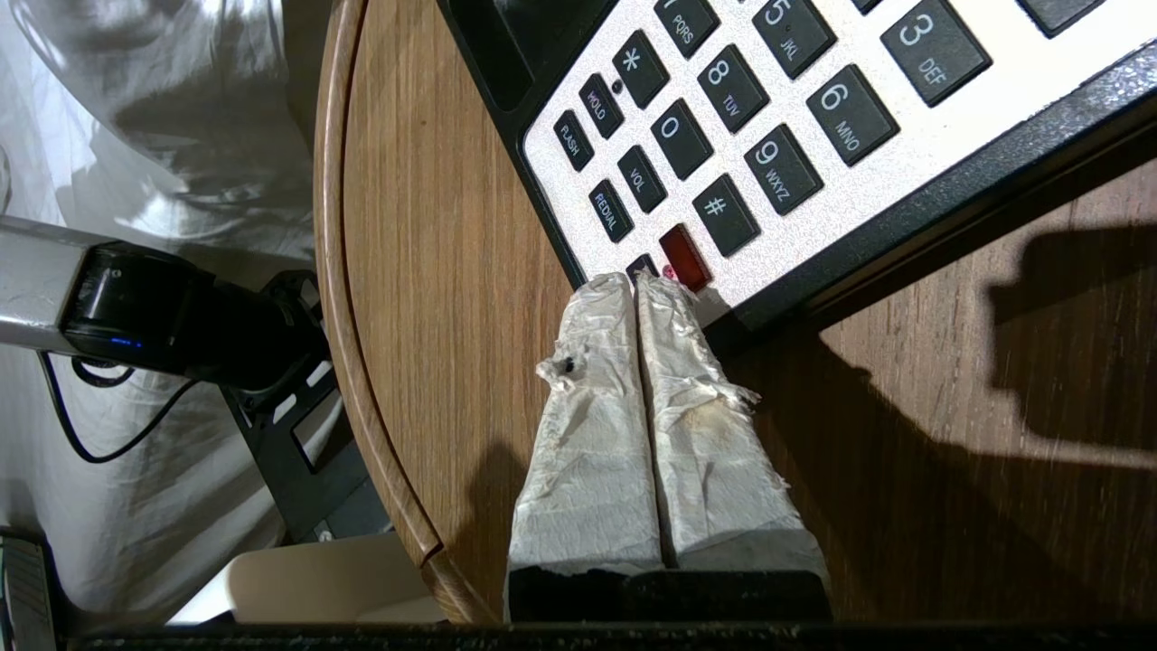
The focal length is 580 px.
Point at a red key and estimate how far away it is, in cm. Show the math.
Pixel: (684, 258)
Endpoints: (669, 230), (700, 288)
Size in the image = √((700 − 669)² + (288 − 230)²) = 66 px
Physical size ≈ 1.5 cm
Distance = focal length × physical size / size in the image = 580 × 1.5 / 66 = 13.2 cm
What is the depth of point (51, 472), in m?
0.845
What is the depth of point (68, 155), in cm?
59.6
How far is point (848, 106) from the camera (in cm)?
10.1
